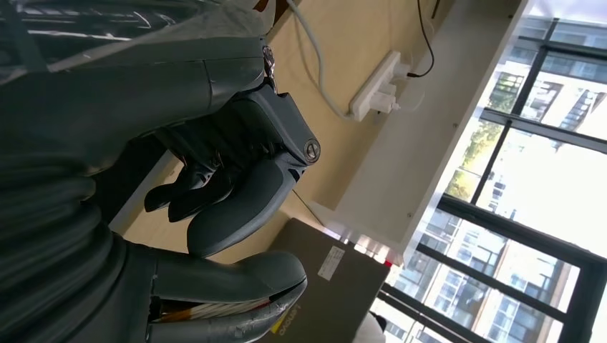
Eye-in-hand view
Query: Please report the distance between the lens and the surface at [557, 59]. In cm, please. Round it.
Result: 320 centimeters
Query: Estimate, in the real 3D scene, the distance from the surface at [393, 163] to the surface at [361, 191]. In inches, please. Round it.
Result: 5 inches
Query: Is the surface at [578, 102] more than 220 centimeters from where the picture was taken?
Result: yes
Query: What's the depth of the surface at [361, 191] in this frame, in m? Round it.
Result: 0.84 meters
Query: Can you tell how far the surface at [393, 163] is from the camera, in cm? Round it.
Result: 84 centimeters
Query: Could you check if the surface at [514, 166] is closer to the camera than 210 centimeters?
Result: no
